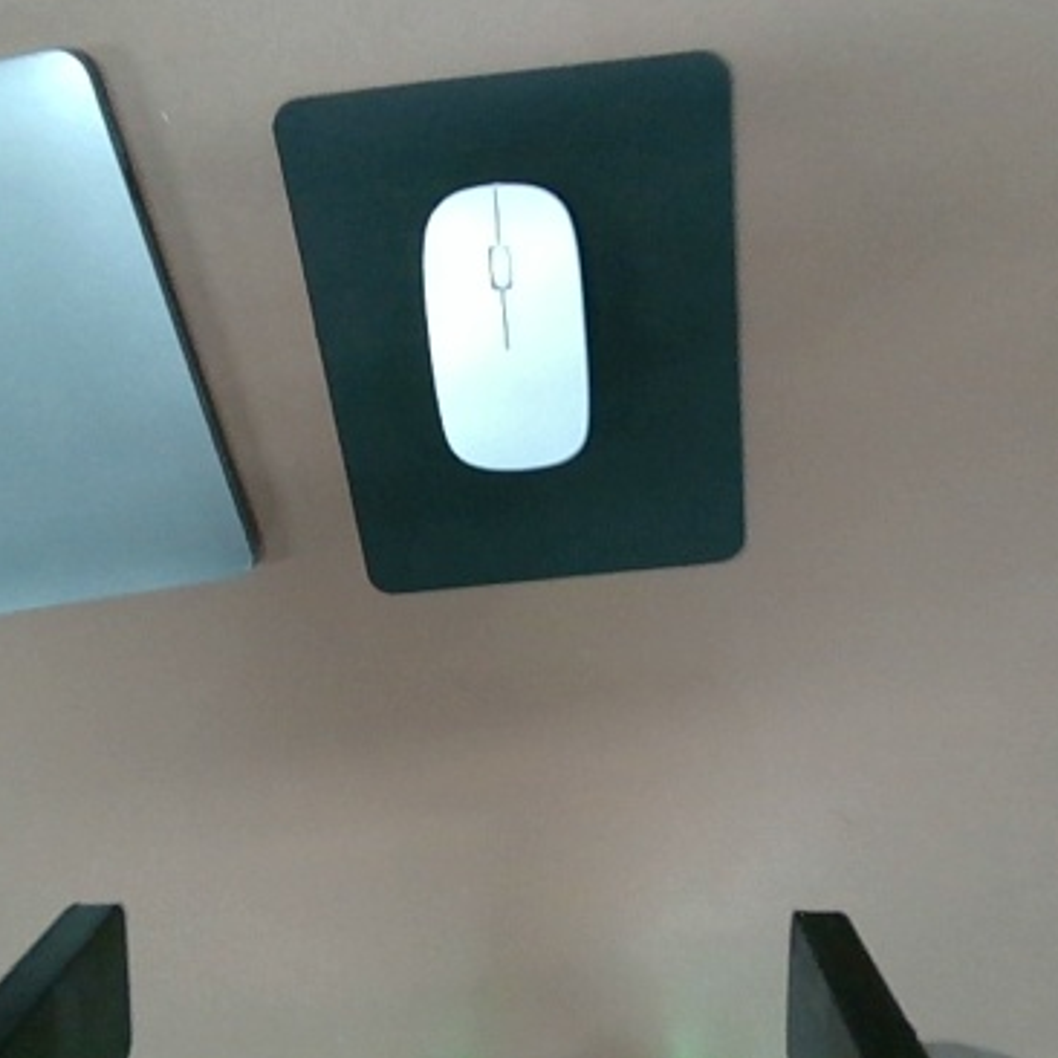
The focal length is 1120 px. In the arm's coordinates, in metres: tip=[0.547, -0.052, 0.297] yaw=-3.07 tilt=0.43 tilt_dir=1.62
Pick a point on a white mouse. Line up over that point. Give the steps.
White mouse: pixel (501, 255)
Going straight down, the gripper lands at: (505, 297)
Error right in the picture ≈ -0.001 m
Error up in the picture ≈ 0.015 m
Picture right, in the arm's axes = (cos(yaw), sin(yaw)) = (cos(-3.07), sin(-3.07)) = (-0.997, -0.072)
Picture up, in the arm's axes = (-sin(yaw), cos(yaw)) = (0.072, -0.997)
Move = error right · picture right + error up · picture up = -0.001 · (-0.997, -0.072) + 0.015 · (0.072, -0.997) = (0.002, -0.015) m
Goal = tip + move = (0.547, -0.052) + (0.002, -0.015) = (0.549, -0.067) m
Distance to move = √(0.002² + (-0.015)²) = 0.015 m
Lined up already (within 0.02 m)? 0.015 < 0.02, so yes
